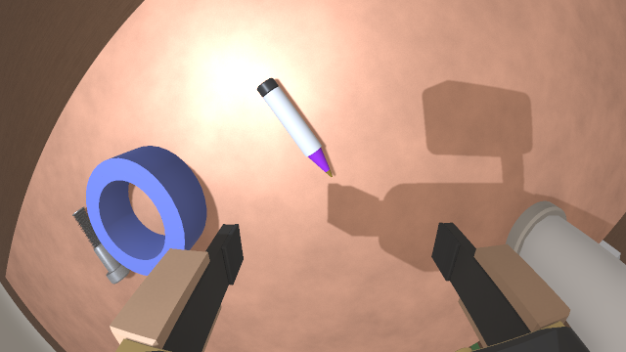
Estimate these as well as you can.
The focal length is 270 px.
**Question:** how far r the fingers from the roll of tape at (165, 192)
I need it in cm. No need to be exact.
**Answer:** 14

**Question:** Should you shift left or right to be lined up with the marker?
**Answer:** left

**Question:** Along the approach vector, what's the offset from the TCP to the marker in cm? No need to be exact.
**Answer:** 10

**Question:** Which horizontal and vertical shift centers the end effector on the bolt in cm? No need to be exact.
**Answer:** 25 to the left; 10 down

